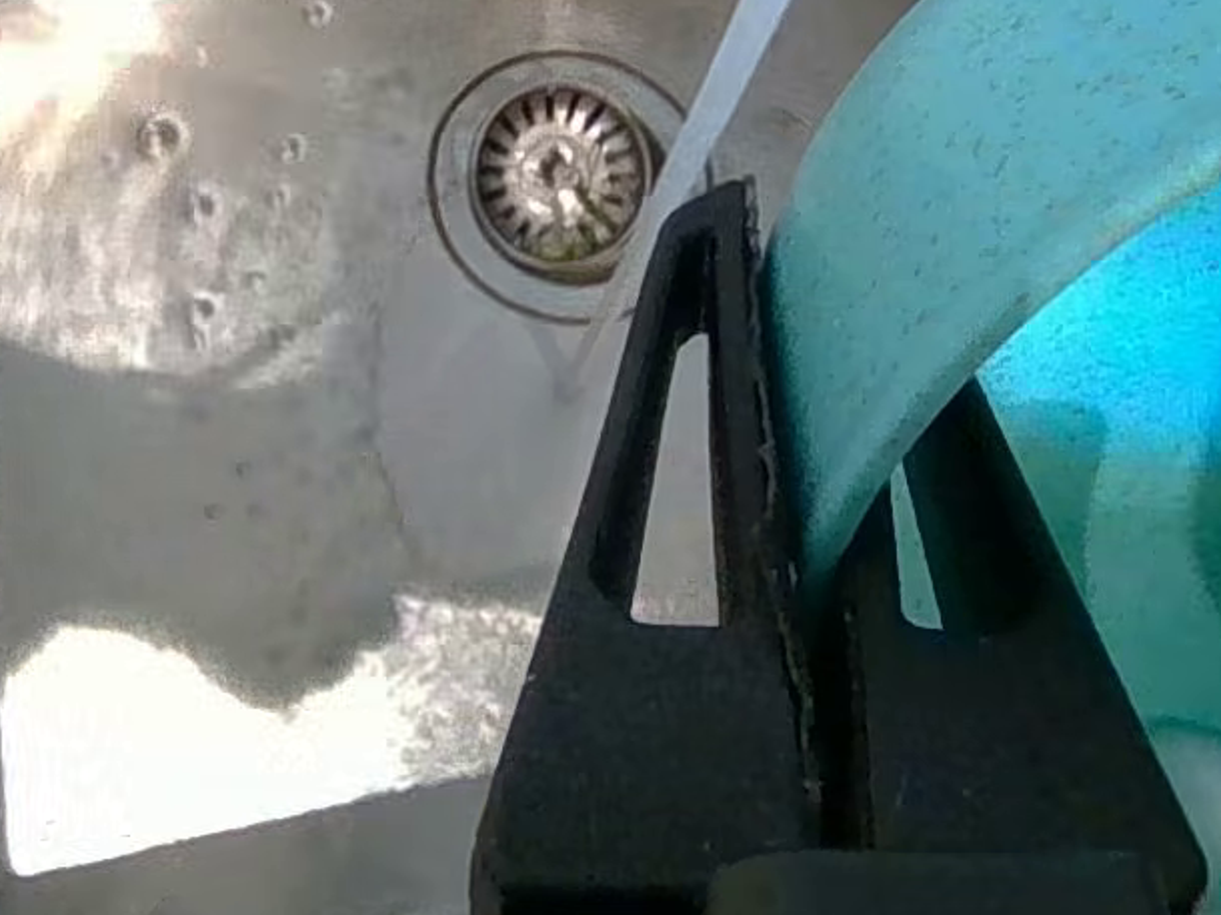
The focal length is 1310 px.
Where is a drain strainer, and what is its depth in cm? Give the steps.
Pixel: (557, 129)
Edges: (486, 291), (590, 56)
Span in the image = √((590 − 486)² + (291 − 56)²) = 257 px
True span ≈ 10.0 cm
Distance = focal length × true span ÷ span in the image = 1310 × 10.0 ÷ 257 = 51.0 cm
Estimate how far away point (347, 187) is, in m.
0.47
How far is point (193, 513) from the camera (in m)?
0.44
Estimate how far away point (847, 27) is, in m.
0.53
